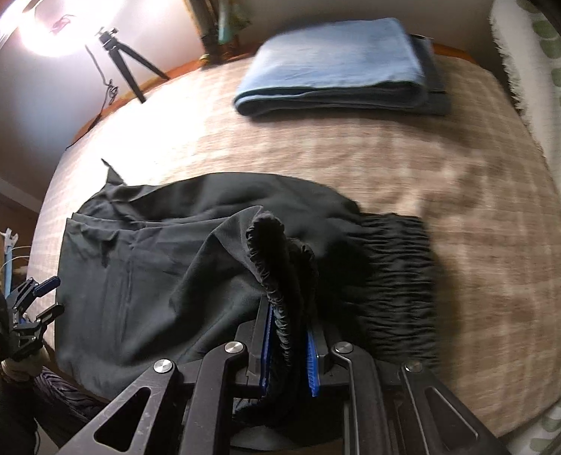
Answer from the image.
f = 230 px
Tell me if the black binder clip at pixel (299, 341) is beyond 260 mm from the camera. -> black binder clip not found
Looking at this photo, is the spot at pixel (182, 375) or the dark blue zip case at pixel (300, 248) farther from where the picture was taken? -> no dark blue zip case in this image
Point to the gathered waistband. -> (398, 279)
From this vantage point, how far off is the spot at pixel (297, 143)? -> 222 mm
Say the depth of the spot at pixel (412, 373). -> 56 mm
